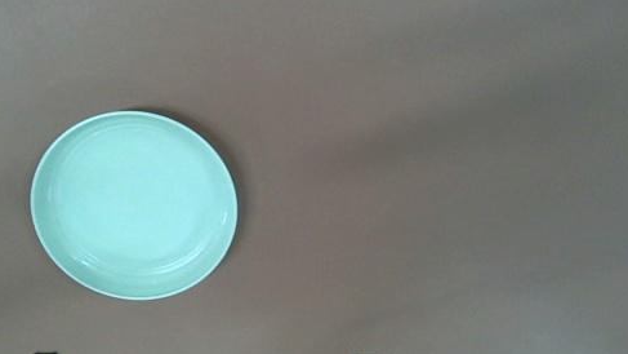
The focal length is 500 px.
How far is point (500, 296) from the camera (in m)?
0.56
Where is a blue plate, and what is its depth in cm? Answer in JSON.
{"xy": [136, 203], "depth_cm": 50.0}
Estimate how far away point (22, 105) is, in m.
0.47
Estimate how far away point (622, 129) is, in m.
0.49
